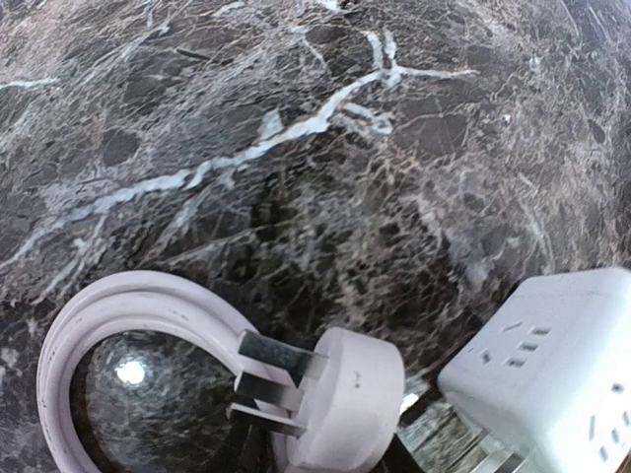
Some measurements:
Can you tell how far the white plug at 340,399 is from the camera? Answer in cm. 7.0 centimeters
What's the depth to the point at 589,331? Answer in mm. 64 millimeters
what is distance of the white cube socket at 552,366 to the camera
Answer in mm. 64 millimeters
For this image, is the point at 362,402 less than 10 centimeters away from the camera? Yes
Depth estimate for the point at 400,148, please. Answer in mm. 124 millimeters
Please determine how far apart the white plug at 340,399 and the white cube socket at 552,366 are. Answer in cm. 5.4 centimeters
